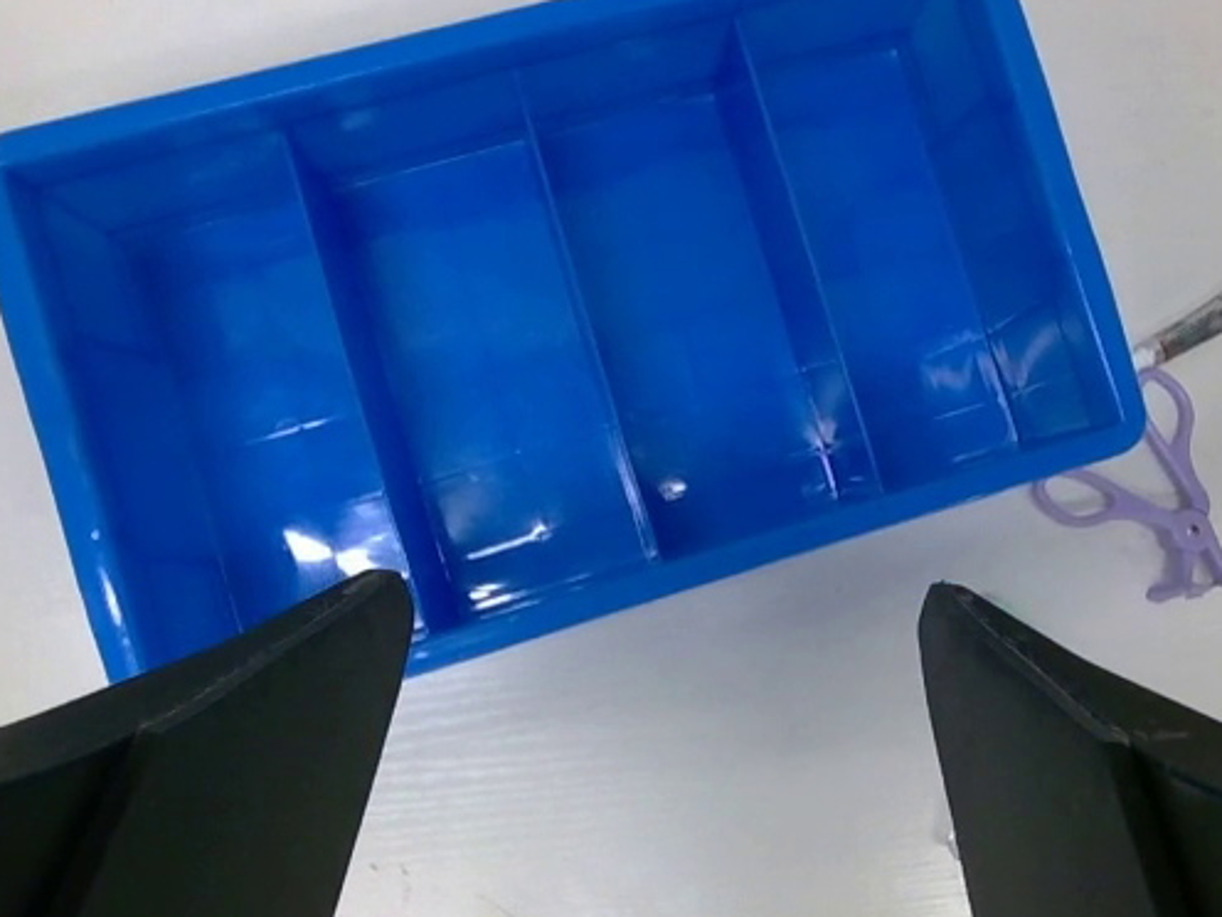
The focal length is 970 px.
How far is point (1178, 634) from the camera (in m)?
0.41
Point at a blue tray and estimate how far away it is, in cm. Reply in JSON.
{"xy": [590, 306], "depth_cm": 39.3}
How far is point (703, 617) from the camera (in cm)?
39.5
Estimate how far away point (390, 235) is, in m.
0.39
